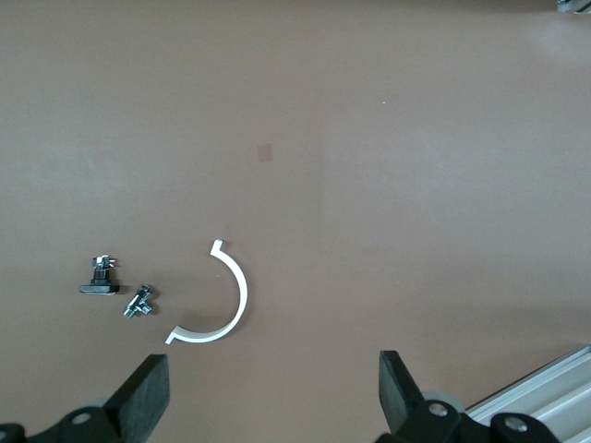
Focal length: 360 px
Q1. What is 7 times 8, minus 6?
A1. 50

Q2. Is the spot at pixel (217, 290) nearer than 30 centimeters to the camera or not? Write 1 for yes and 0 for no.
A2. 0

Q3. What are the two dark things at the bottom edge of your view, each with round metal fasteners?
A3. My gripper's fingers

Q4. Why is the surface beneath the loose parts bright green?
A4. It isn't bright green; the surface is a plain brownish-grey.

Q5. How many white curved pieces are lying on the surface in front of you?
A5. Just one

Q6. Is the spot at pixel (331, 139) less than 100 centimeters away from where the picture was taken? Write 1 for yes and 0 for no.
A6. 1

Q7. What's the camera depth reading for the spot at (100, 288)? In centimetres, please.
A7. 59.0 centimeters

